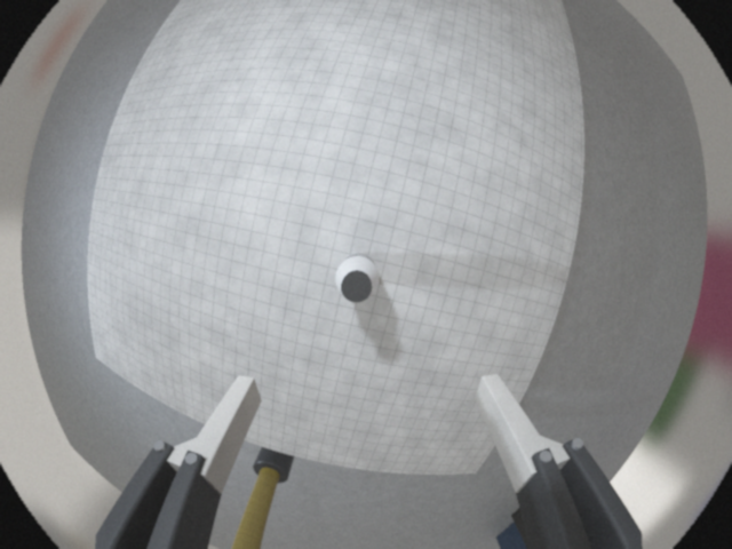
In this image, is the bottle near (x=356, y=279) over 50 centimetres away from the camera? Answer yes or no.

no

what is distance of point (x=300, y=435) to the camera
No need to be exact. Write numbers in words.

forty-five centimetres

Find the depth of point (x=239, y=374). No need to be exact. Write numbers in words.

forty-three centimetres

